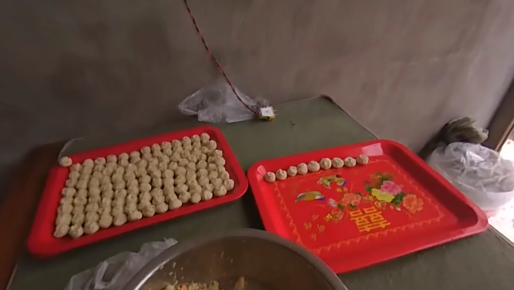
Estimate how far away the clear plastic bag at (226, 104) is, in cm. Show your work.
Edges: (179, 103), (269, 103)
Actual size ~ 24.6 cm
Size in pixels = 269 - 179 = 90 px
Focal length ~ 270 px
Depth = focal length * actual size / size in pixels = 270 * 24.6 / 90 = 73.8 cm
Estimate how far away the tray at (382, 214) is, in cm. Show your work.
Edges: (265, 229), (462, 193)
Actual size ~ 39.2 cm
Size in pixels = sqrt((462 - 265)**2 + (229 - 193)**2) = 200 px
Depth = focal length * actual size / size in pixels = 270 * 39.2 / 200 = 52.9 cm
